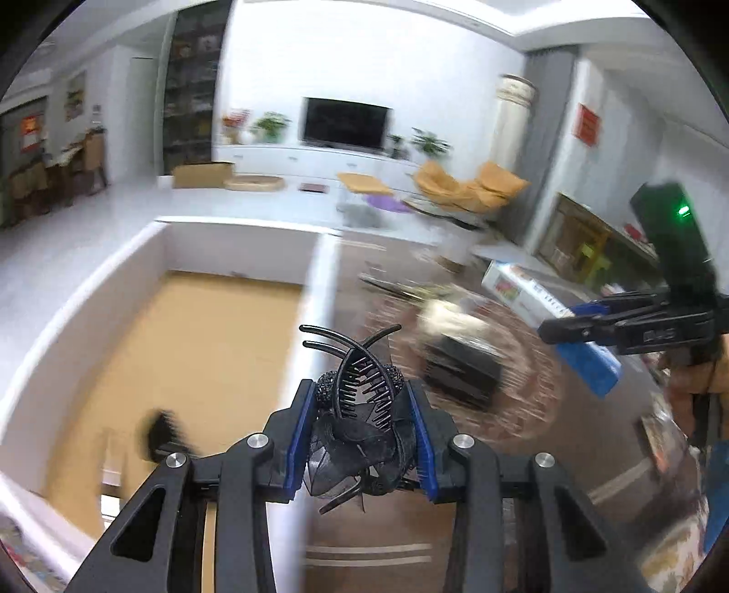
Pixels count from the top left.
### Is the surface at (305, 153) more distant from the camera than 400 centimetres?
No.

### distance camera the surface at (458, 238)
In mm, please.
590 millimetres, roughly.

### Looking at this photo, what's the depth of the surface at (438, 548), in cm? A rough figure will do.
I'd say 20 centimetres.

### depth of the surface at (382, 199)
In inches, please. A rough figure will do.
98 inches from the camera.

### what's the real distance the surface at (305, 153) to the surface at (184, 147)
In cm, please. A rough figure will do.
My estimate is 153 centimetres.

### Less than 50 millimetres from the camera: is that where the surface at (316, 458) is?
No.

